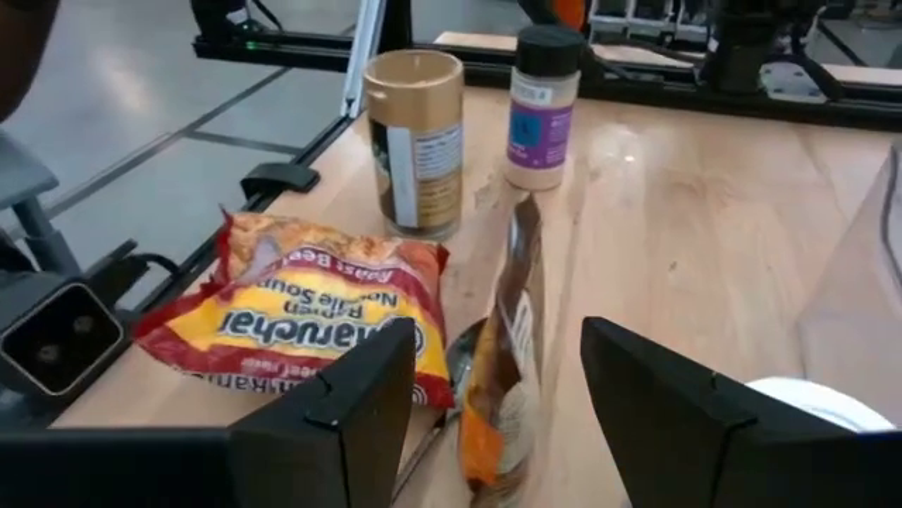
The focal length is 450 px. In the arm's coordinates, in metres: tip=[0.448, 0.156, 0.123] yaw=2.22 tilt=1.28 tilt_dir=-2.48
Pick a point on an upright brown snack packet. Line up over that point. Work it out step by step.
Upright brown snack packet: pixel (503, 353)
Where the gripper would land: (495, 382)
Offset right in the image ~ 0.002 m
Offset up in the image ~ 0.003 m
Image right, in the arm's axes = (cos(yaw), sin(yaw)) = (cos(2.22), sin(2.22)) = (-0.605, 0.797)
Image up, in the arm's axes = (-sin(yaw), cos(yaw)) = (-0.797, -0.605)
Move = offset right * image right + offset up * image up = 0.002 * (-0.605, 0.797) + 0.003 * (-0.797, -0.605) = (-0.004, 0.000) m
Goal = tip + move = (0.448, 0.156) + (-0.004, 0.000) = (0.444, 0.156) m
Distance to move = sqrt((-0.004)**2 + 0.000**2) = 0.004 m
Lined up to begin with (within 0.02 m)? 0.004 < 0.02, so yes
